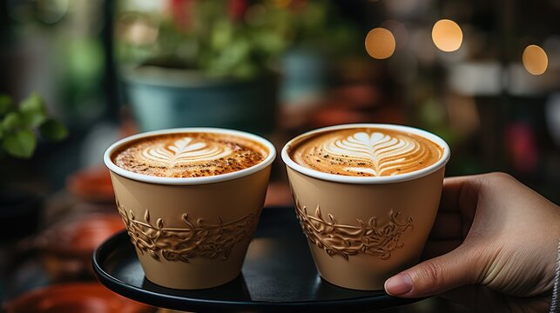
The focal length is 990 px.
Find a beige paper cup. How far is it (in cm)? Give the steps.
Location: (365, 216)
Opposite edges: (302, 228), (438, 200)
Size in the image = √((438 - 302)² + (228 - 200)²) = 139 px
Physical size ≈ 7.3 cm
Depth = focal length × physical size / size in the image = 990 × 7.3 / 139 = 52.0 cm
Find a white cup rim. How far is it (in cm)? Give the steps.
Location: (190, 179)
Opposite edges: (103, 160), (275, 155)
Size in the image = √((275 - 103)² + (160 - 155)²) = 172 px
Physical size ≈ 9.1 cm
Depth = focal length × physical size / size in the image = 990 × 9.1 / 172 = 52.4 cm
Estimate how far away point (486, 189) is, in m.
0.592
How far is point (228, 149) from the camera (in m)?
0.569
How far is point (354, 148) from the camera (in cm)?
55.9
